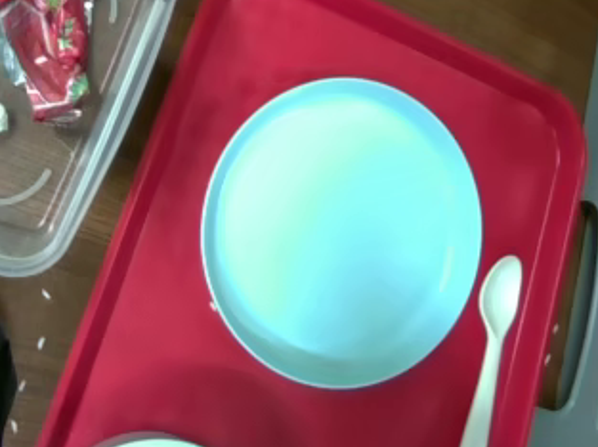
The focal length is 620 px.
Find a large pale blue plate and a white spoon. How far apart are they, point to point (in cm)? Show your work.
Large pale blue plate: at (341, 211), depth ≈ 39.4 cm
White spoon: at (501, 283), depth ≈ 42.4 cm
Gap across the image ≈ 12.4 cm
Depth gap = 42.4 - 39.4 = 3.0 cm
Total distance = sqrt(gap across the image^2 + depth gap^2) = sqrt(12.4^2 + 3.0^2) = 12.8 cm
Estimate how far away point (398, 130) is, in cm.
41.1
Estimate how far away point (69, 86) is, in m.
0.322
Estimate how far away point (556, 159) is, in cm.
46.6
